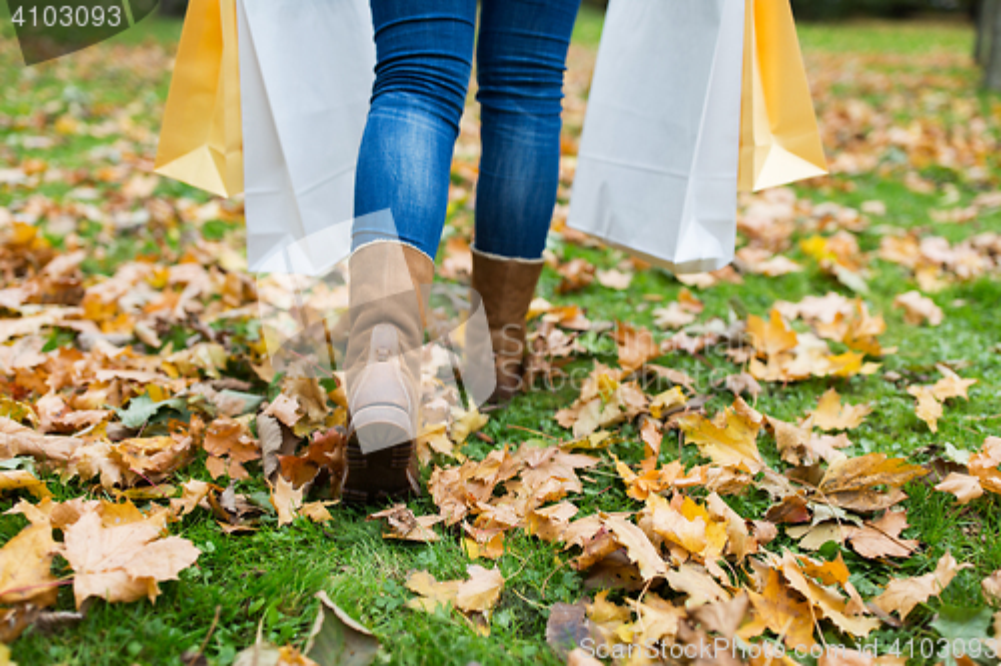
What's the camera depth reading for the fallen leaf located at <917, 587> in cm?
94.4 centimetres
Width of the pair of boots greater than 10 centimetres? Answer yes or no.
yes
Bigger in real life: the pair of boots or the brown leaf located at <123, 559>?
the pair of boots
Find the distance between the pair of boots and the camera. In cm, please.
99.7 centimetres
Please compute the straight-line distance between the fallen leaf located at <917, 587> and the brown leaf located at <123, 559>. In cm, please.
85.4 centimetres
